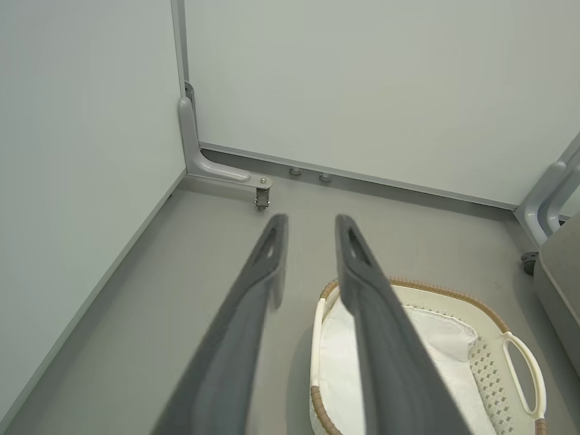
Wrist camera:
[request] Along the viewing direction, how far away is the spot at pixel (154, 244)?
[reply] It's about 70.9 cm away.
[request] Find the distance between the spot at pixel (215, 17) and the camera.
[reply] The depth is 69.3 cm.
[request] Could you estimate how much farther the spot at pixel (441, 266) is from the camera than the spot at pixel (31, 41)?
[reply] by 44.2 cm
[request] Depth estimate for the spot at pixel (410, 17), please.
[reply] It's about 62.7 cm away.
